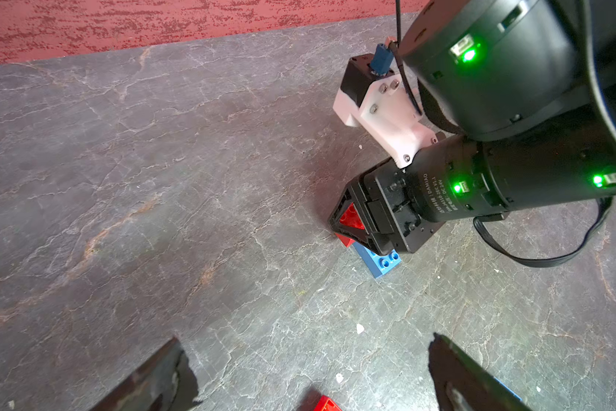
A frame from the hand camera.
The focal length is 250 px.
right or left: gripper position relative to the studs-up blue brick at column 380, row 264 in the photo?
left
robot gripper, avoid the red lego brick at column 326, row 408: which vertical image direction?
up
To avoid a collision with the red lego brick at column 326, row 408, should the gripper sidestep left or right?
left
Which way, up or down in the image, would the red lego brick at column 326, row 408 have to slide to end up at the studs-up blue brick at column 380, row 264?
up
